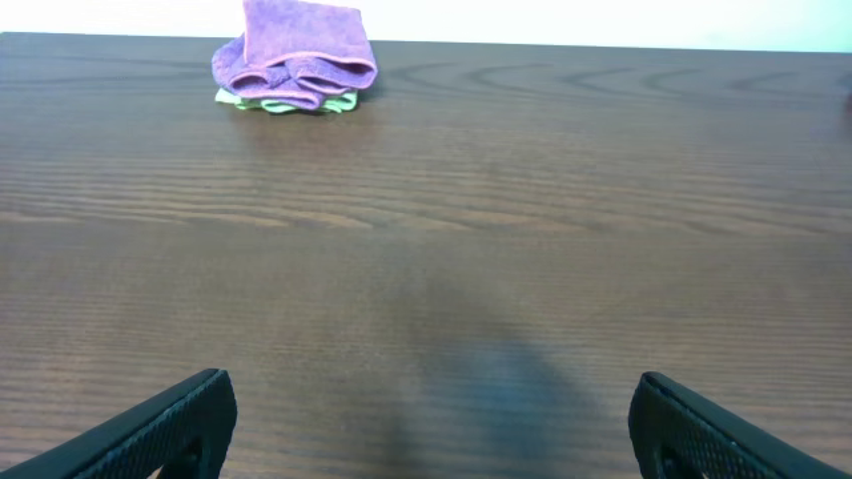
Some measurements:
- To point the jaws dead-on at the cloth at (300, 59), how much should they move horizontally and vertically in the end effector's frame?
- Left: 118mm, up: 48mm.
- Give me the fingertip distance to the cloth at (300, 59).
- About 377mm.
